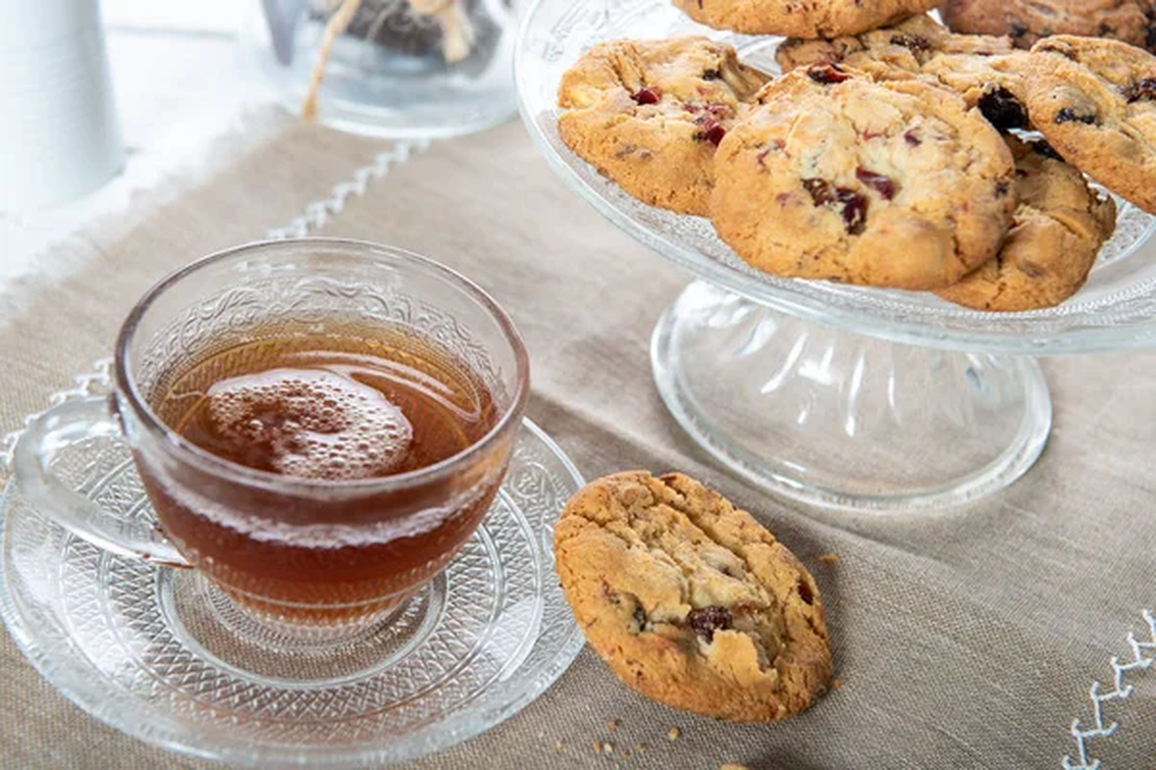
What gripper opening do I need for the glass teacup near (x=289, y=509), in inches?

4.2in.

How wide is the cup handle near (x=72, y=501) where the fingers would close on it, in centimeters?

2.3cm.

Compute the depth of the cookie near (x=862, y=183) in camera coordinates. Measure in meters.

0.448m.

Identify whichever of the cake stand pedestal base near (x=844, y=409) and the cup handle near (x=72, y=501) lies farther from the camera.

The cake stand pedestal base.

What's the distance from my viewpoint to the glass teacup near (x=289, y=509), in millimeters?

393mm.

